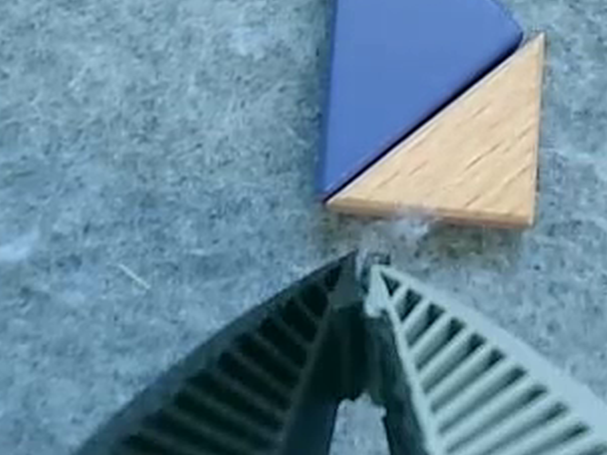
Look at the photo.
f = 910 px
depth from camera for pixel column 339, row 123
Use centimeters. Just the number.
15.2
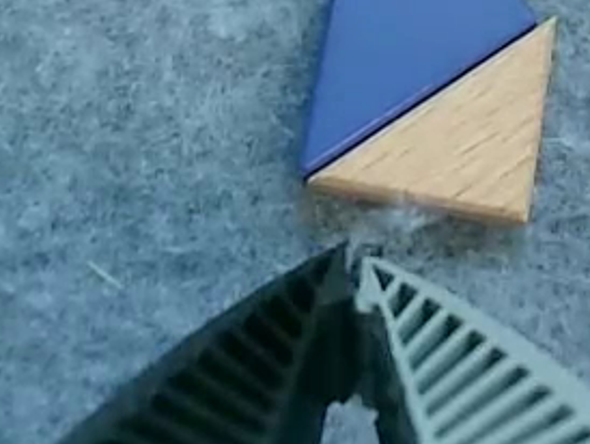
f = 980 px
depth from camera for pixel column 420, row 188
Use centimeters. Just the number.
14.3
